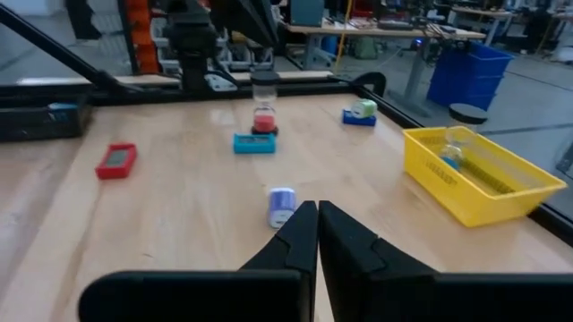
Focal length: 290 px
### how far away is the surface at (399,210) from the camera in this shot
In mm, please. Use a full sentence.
From the viewpoint of this photo, the surface at (399,210) is 352 mm away.

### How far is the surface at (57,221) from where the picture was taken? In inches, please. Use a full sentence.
The surface at (57,221) appears at a camera distance of 11.8 in.

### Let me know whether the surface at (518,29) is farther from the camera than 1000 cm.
nope

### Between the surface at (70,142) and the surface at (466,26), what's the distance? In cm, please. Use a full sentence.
The vector from the surface at (70,142) to the surface at (466,26) has a length of 572.1 cm.

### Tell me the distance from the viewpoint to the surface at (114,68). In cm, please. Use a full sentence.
Relative to the camera, the surface at (114,68) sits at a depth of 224.9 cm.

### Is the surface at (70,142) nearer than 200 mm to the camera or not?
nope

